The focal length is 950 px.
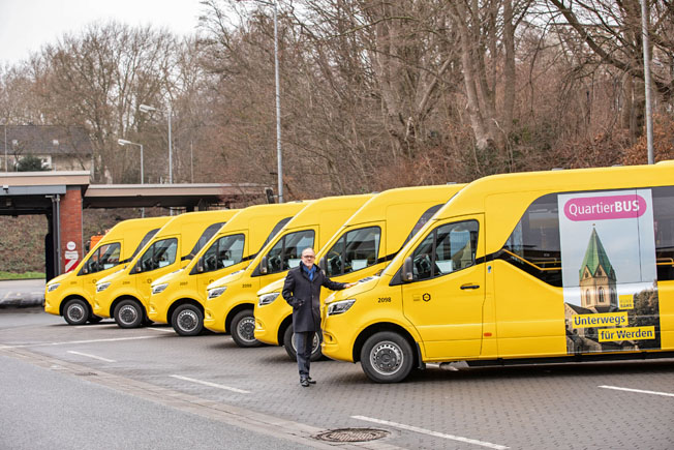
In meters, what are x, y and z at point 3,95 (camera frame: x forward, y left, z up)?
(75.38, 26.35, 10.21)

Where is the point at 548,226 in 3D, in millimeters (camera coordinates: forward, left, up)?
(11797, -2615, -13)

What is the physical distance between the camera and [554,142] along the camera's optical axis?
2641 cm

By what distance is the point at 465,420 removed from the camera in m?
9.20

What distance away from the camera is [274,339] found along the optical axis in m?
14.6

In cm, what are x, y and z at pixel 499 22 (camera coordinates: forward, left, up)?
(2559, -437, 544)

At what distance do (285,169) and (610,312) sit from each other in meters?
28.6

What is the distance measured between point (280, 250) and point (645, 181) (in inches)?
273

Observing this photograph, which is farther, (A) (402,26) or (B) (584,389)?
(A) (402,26)

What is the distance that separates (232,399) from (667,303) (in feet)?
17.6

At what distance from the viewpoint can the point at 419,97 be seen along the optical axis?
3170 cm

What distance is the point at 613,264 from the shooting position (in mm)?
11711

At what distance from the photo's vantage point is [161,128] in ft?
224

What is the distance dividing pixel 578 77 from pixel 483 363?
44.8 feet

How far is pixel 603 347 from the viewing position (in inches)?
455

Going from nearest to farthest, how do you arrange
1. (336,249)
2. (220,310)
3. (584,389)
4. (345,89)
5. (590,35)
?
(584,389), (336,249), (220,310), (590,35), (345,89)

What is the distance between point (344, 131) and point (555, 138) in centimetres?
902

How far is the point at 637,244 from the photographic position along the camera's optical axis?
38.5ft

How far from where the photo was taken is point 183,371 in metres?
14.0

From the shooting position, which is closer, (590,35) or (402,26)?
(590,35)

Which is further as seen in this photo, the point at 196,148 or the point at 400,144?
the point at 196,148

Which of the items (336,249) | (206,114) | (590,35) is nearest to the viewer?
(336,249)

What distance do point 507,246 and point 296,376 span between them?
3.46 meters
